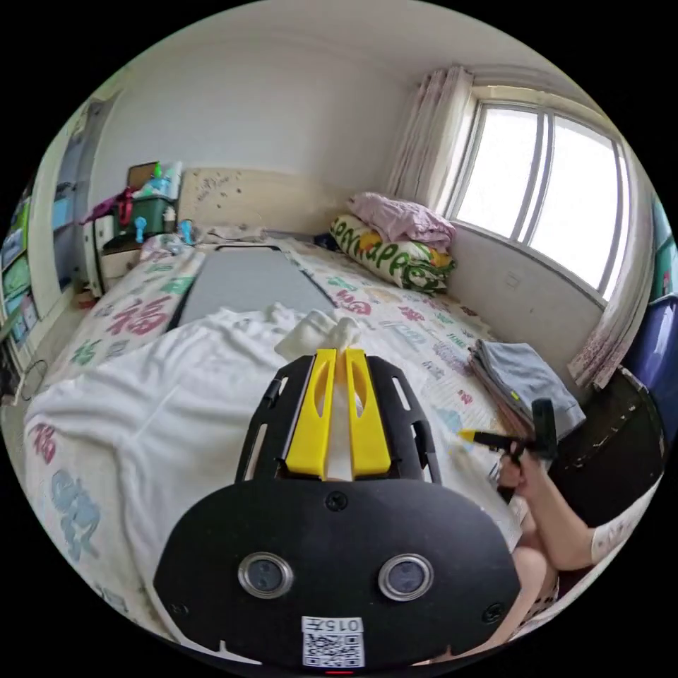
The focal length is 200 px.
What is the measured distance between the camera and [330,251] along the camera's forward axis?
1.815 metres

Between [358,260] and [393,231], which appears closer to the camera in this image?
[393,231]

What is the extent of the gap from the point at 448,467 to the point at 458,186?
93.71 inches

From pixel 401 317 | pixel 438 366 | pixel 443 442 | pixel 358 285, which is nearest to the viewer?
pixel 443 442

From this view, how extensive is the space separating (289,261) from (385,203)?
0.891 meters

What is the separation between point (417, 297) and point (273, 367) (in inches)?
45.28

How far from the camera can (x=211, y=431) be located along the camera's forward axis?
26.6 cm

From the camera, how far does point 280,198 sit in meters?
1.683

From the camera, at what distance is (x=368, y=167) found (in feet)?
5.858

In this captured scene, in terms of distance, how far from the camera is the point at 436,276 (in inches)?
55.71

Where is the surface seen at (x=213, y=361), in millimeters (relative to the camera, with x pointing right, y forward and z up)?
(-280, 378, -36)

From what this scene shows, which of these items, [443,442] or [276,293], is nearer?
[443,442]

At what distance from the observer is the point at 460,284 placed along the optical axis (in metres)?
1.464

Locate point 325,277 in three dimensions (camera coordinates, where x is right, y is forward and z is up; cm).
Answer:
(-9.7, 106.8, 38.0)

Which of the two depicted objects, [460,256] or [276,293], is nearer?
[276,293]

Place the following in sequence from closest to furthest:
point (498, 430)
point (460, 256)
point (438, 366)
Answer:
point (498, 430) → point (438, 366) → point (460, 256)

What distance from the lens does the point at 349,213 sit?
73.92 inches

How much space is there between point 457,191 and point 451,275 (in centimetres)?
99.5

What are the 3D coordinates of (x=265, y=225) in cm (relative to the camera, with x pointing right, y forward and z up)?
(-81.4, 177.5, 125.6)

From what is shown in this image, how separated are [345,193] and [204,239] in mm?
1600

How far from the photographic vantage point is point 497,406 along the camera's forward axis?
0.518 metres

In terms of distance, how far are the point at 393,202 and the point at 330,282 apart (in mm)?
959

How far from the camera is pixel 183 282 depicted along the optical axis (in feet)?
2.230
